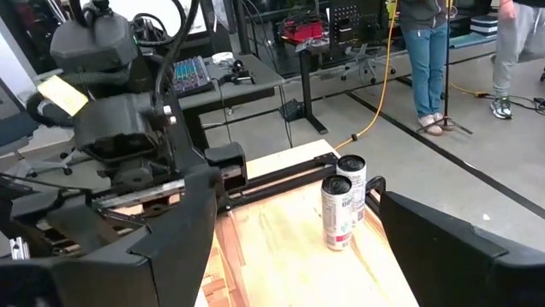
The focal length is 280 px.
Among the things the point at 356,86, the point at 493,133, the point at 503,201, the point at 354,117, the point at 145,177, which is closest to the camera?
the point at 145,177

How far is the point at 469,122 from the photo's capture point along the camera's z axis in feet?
7.764

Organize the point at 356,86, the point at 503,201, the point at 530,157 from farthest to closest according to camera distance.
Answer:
the point at 356,86
the point at 530,157
the point at 503,201

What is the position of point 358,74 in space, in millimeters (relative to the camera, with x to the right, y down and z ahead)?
(1146, -1054, 3645)

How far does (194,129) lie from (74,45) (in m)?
0.845

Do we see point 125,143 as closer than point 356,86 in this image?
Yes

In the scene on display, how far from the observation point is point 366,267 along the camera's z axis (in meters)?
0.519

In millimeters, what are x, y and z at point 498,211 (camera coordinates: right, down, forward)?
(1318, 338, 1569)

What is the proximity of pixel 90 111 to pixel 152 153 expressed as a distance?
0.054 m

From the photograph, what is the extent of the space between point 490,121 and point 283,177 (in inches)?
96.51

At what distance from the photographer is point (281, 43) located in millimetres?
3362

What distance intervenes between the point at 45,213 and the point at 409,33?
2.480 meters

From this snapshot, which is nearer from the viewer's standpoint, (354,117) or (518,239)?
(518,239)

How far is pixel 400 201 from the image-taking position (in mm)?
93

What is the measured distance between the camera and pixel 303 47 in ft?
7.639

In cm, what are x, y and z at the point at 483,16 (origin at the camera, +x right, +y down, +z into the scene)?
(311.0, -201.4, 395.7)

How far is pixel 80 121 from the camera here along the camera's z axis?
203 millimetres

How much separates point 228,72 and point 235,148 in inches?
37.51

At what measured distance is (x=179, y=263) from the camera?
0.073 m

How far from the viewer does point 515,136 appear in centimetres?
210.5

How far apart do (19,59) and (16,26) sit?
301 mm

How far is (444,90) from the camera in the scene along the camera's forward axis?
2.402 m
